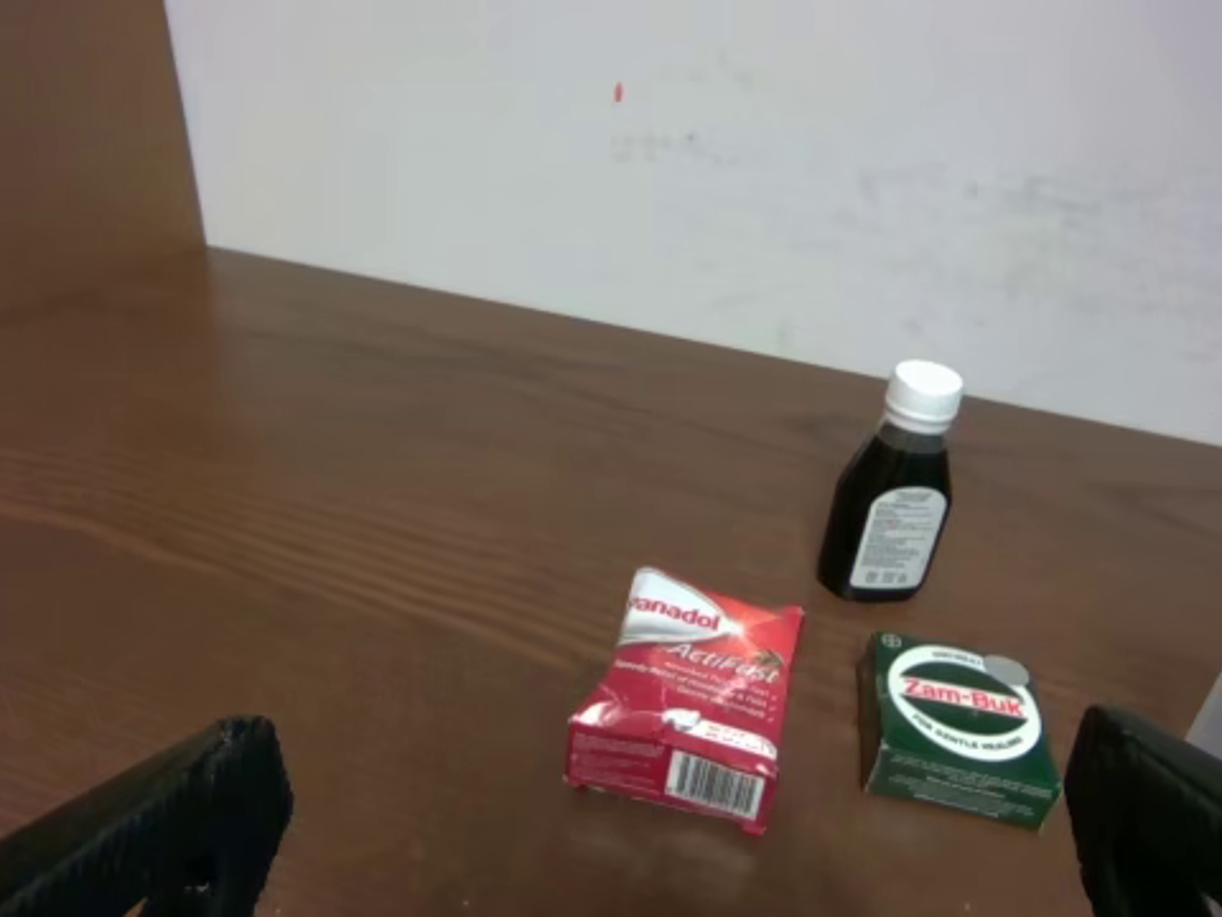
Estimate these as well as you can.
Which direction, left or right from the camera's perspective, does the white cap at (925, 385) travel if someone pushes it directly away from the red Panadol packet at (678, 722)? Right
If this photo were rotated 180 degrees, would the white cap at (925, 385) end up left of centre? Yes
Seen through the front of a slide of this image, which side holds the green Zam-Buk box at (953, 739), left or right? Right
Cropping in from just one edge, from which edge, top or bottom, would the white cap at (925, 385) survive longer than the red Panadol packet at (678, 722)? Bottom
Suppose you set the red Panadol packet at (678, 722) and the white cap at (925, 385) one over the other. Which one could fully conceal the other beneath it, the red Panadol packet at (678, 722) or the white cap at (925, 385)? The red Panadol packet
